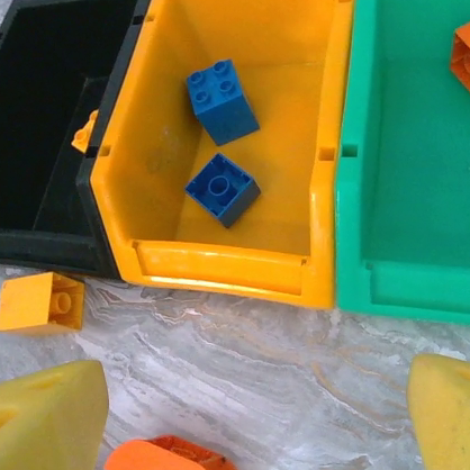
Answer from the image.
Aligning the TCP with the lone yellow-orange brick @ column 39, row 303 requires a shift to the left.
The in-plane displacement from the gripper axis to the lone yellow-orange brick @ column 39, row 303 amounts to 12.7 centimeters to the left and 8.8 centimeters down.
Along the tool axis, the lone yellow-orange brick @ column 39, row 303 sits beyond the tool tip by 14.4 centimeters.
